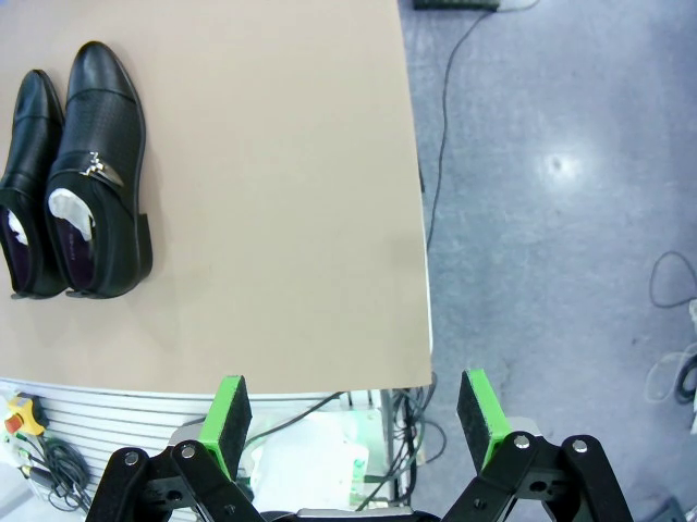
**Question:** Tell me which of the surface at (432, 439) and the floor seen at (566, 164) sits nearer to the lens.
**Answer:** The floor seen at (566, 164), by the look of it.

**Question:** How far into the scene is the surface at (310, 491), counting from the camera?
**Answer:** 45.8 centimetres.

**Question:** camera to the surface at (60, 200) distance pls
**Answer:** Its depth is about 28.5 centimetres.

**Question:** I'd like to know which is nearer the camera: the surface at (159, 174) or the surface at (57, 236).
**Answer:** I'd say the surface at (57, 236).

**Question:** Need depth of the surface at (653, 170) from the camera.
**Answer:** Maybe 110.4 centimetres.

